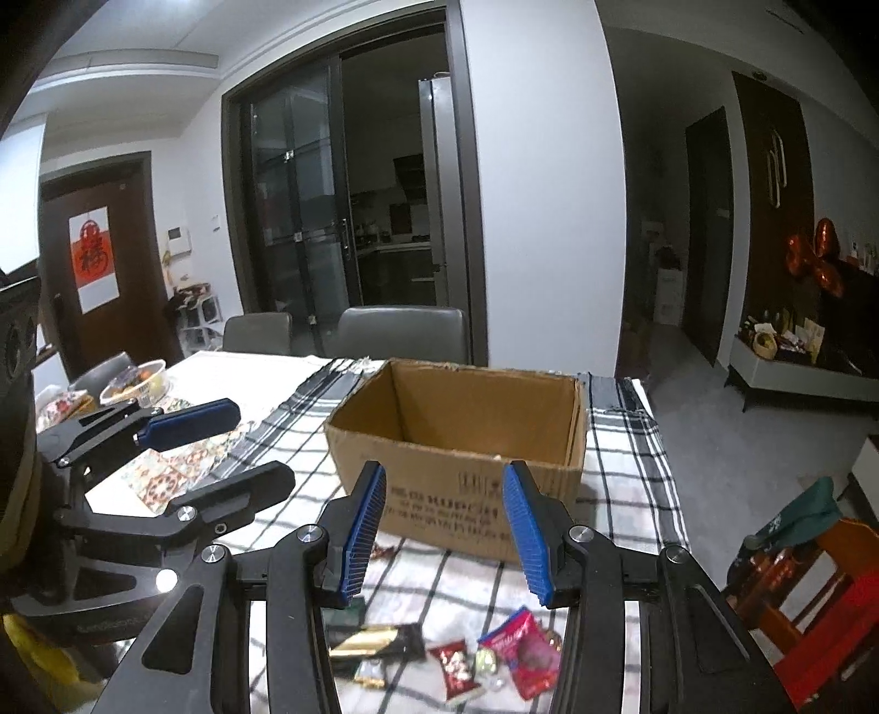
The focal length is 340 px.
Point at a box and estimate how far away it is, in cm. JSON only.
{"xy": [462, 440], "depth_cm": 43.5}
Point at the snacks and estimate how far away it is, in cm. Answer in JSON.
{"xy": [490, 662], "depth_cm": 20.9}
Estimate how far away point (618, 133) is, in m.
0.926
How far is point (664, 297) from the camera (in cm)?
280.8
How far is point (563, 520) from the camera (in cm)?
8.6
